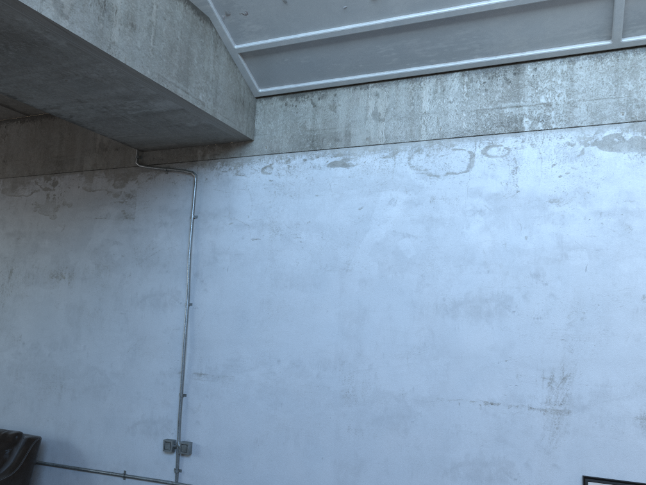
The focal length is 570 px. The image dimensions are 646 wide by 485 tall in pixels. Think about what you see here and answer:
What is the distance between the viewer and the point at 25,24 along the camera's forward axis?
274 centimetres

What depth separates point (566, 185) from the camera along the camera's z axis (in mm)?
3535

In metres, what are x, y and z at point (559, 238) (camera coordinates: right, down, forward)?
(1.46, -0.02, 3.51)

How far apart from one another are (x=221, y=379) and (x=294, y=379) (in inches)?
24.0

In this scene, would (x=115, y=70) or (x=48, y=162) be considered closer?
(x=115, y=70)

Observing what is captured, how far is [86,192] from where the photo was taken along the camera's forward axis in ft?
16.6

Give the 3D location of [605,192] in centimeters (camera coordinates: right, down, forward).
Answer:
(171, -30, 344)

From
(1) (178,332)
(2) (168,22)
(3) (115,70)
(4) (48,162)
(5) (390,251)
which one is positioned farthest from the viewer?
(4) (48,162)

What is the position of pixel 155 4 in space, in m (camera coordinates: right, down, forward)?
(-1.00, -1.42, 3.39)

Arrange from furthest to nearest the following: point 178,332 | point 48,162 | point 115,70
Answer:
1. point 48,162
2. point 178,332
3. point 115,70

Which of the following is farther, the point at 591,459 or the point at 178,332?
the point at 178,332

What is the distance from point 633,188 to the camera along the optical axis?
3.39 metres

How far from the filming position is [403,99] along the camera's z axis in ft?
13.2

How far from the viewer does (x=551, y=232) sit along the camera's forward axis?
3532 millimetres

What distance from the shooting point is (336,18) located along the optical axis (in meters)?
3.75

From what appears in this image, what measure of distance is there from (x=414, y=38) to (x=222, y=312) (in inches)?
95.1

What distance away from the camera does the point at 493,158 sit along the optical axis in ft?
12.2

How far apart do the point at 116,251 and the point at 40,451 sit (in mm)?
1843

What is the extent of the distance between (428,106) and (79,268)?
3271 millimetres

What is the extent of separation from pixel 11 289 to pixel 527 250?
14.8 ft

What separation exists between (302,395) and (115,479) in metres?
1.79

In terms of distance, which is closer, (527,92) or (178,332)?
(527,92)

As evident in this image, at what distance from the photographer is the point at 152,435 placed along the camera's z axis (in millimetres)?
4463
